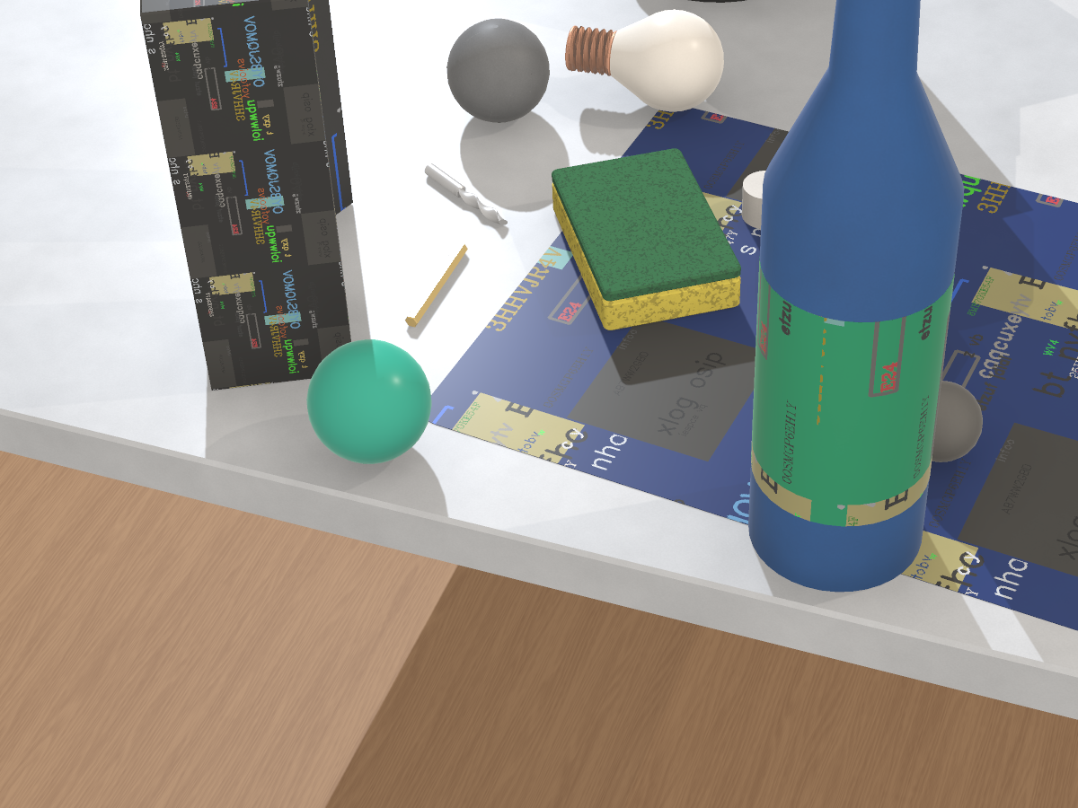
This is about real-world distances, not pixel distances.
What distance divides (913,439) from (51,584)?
1385 millimetres

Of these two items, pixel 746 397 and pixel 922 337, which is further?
pixel 746 397

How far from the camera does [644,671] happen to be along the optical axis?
195.3 centimetres

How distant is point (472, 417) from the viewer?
38.71 inches

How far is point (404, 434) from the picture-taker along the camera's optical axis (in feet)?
3.069

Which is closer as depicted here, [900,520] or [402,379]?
[900,520]

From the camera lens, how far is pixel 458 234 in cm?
109.0

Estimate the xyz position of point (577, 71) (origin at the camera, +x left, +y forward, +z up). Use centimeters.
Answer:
(-2.2, 120.0, 19.1)

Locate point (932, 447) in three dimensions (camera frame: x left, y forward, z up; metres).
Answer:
(-0.163, 0.868, -0.018)

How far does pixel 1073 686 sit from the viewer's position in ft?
2.821

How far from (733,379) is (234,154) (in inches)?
10.20

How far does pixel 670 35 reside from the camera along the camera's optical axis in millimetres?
1127

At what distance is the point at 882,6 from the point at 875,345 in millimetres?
137

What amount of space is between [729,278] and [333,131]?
22.1 cm

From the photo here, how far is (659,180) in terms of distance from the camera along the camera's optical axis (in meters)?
1.075

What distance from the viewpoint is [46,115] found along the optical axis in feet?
3.894

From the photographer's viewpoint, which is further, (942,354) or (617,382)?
(617,382)

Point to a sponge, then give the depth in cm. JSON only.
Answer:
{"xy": [645, 239], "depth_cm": 103.9}
